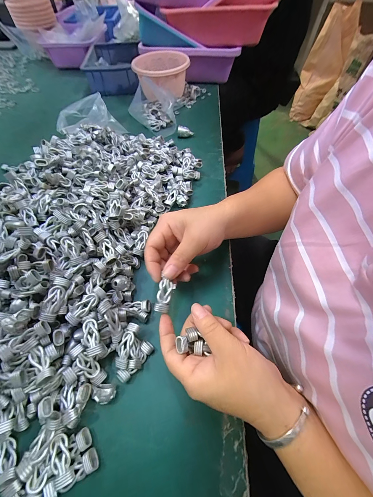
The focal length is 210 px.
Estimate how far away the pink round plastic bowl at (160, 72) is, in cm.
55.8
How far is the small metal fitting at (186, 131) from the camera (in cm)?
49.4
